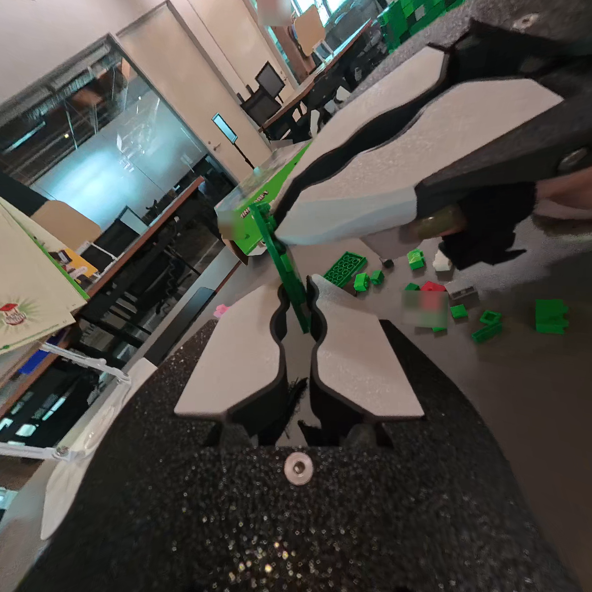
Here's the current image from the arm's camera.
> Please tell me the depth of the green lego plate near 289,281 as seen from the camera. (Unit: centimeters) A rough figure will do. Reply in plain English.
The z-distance from the camera to the green lego plate near 289,281 is 11 centimeters.
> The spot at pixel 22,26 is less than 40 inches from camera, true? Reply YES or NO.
NO
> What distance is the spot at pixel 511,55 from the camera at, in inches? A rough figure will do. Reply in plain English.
Seen from the camera, the spot at pixel 511,55 lies at a depth of 3 inches.
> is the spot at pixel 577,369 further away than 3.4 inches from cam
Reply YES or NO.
YES
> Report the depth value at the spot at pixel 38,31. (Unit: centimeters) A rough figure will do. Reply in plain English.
The spot at pixel 38,31 sits 255 centimeters from the camera.
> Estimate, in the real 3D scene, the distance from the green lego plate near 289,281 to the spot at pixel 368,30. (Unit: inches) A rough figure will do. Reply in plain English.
The green lego plate near 289,281 and the spot at pixel 368,30 are 241 inches apart.
